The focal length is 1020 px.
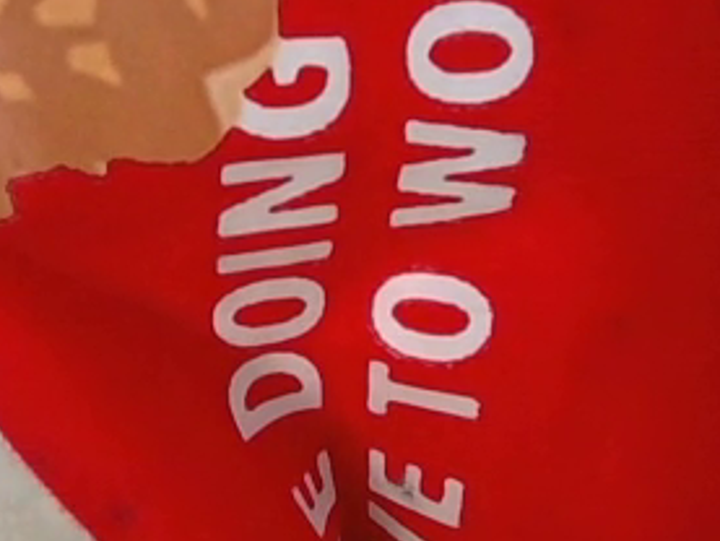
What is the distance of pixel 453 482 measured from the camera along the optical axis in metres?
0.091

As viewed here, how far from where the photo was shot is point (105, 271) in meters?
0.068

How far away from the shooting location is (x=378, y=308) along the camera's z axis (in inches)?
3.34

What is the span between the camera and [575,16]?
8.9cm

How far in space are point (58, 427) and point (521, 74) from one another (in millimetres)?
48

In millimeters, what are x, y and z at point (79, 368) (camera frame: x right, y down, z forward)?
(-18, 6, 64)

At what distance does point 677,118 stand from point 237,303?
0.145 ft

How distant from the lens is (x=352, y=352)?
0.085 m

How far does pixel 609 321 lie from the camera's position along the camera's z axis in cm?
9.4

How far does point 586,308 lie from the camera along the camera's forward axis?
93 mm

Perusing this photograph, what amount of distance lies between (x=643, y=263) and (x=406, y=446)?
0.089 feet

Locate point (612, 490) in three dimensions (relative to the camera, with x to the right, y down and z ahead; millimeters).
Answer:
(23, 20, 95)

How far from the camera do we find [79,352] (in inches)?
2.53

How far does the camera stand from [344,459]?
0.087 meters

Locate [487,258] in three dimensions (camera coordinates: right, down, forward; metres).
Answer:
(0.011, -0.001, 0.089)
